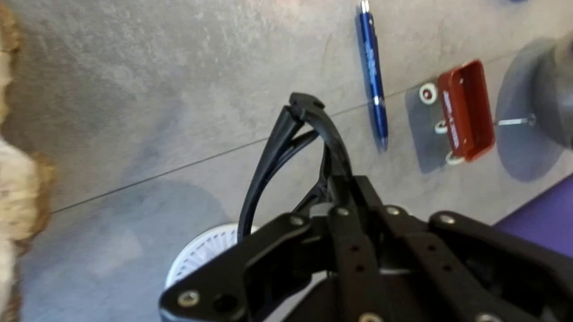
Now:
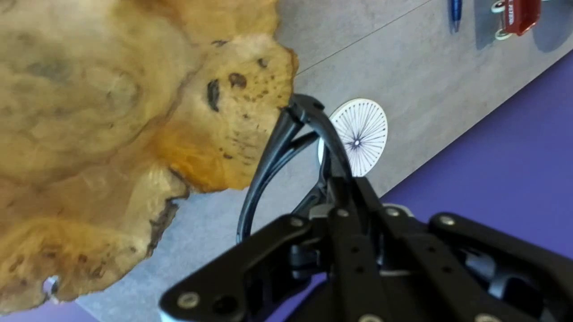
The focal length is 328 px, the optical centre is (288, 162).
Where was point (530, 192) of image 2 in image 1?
out of view
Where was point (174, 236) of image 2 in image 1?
out of view
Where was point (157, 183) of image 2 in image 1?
out of view
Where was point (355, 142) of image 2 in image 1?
hidden
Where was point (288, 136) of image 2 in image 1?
moved
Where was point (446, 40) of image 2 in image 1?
[372, 159]
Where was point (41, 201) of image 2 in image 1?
out of view
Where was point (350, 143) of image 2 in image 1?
hidden
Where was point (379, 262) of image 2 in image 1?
on the gripper
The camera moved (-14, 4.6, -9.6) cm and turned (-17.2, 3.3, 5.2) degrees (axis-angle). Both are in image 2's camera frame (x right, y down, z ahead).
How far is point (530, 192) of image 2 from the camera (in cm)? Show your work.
Same point in image 1: out of view, so can't triangulate
Depth by eye ≈ 43.5 cm
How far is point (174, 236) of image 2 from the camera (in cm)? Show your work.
Same point in image 1: out of view, so can't triangulate
Depth by eye ≈ 31.3 cm
